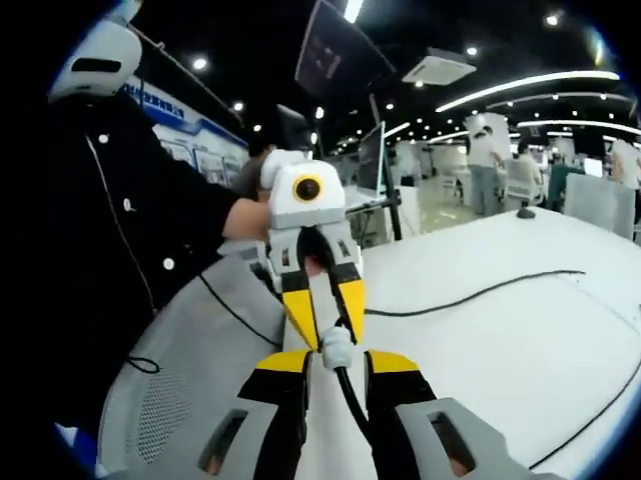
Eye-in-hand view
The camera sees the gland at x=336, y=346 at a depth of 13 cm.
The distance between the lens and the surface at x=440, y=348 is 24 cm.
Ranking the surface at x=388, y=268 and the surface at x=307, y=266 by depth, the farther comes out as the surface at x=388, y=268.
